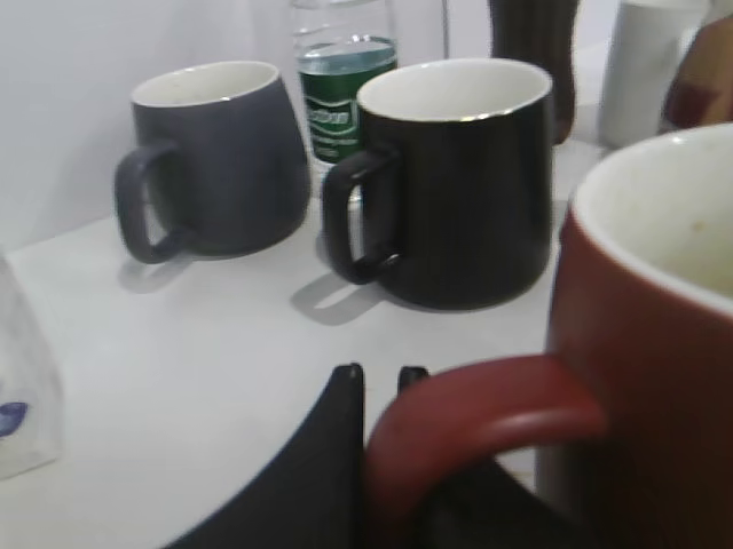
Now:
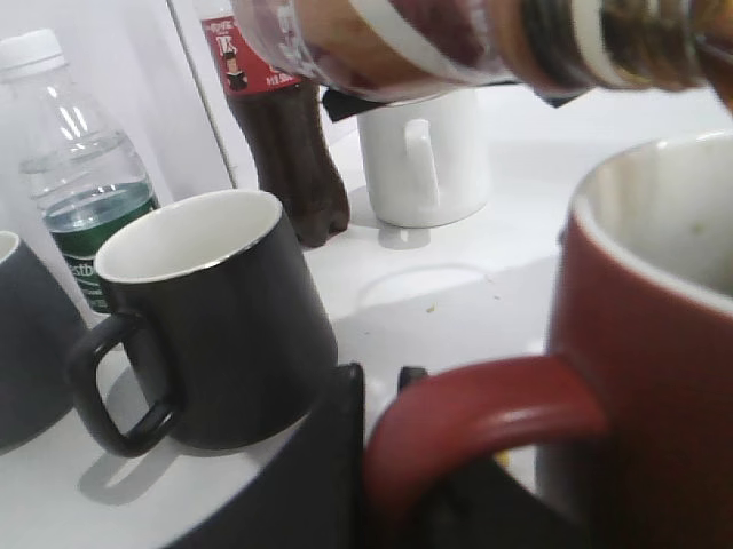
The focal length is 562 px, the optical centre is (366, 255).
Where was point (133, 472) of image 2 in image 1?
[339, 303]
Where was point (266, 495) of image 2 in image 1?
on the gripper
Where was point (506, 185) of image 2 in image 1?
out of view
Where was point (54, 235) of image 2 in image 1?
[303, 76]
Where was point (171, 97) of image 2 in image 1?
out of view
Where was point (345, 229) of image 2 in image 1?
[562, 142]
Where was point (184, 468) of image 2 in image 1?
[388, 312]
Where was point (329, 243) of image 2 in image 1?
hidden
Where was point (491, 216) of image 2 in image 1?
out of view
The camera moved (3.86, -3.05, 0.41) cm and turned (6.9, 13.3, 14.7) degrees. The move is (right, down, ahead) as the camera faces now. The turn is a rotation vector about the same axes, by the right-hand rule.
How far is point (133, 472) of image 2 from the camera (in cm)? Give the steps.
Same point in image 1: (339, 303)
Lens distortion: small
Without the rotation = (339, 303) rotated by (-6.9, -13.3, -14.7) degrees = (227, 398)
Parallax in x = 227 − 133 = 94 px
Pixels from centre = 227 − 366 = -139 px
Depth = (focal length × move right − pixels from centre × move ahead) / parallax = (562 × 3.86 − (-139) × 0.41) / 94 = (2169.32 − (-56.99)) / 94 = 2226.31 / 94 = 23.7 cm
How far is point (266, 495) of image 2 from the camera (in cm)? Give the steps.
Same point in image 1: it moves with the camera, so can't triangulate
Estimated depth ≈ 7.2 cm
